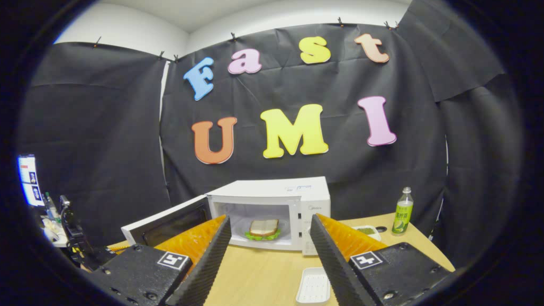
Q1. how far apart the spot at <249, 108> and the spot at <323, 187>
[m]
A1. 0.665 metres.

Q2. Tell me the distance from the viewpoint to the spot at <200, 65>. [m]
A2. 0.980 metres.

Q3. Can you measure the spot at <134, 106> to the spot at <343, 174>, in m?
A3. 1.481 metres.

